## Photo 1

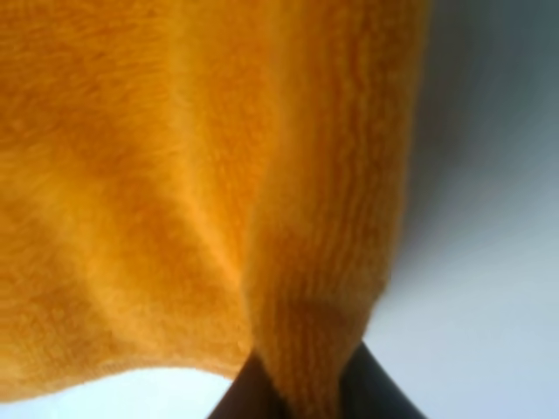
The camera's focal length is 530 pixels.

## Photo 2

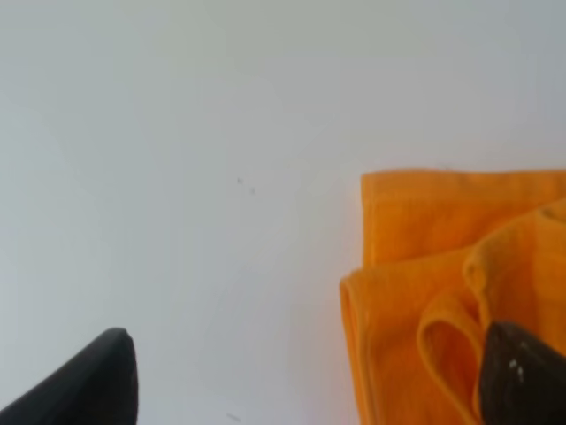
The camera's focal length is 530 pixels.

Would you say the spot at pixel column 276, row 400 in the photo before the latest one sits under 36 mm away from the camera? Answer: No
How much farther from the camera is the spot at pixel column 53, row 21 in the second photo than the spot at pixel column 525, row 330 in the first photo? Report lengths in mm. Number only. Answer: 143
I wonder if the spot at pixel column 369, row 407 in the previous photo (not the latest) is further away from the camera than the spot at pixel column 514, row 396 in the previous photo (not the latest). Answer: No
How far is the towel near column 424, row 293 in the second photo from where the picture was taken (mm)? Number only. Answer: 246
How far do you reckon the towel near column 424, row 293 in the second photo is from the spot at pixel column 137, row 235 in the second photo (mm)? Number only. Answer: 144
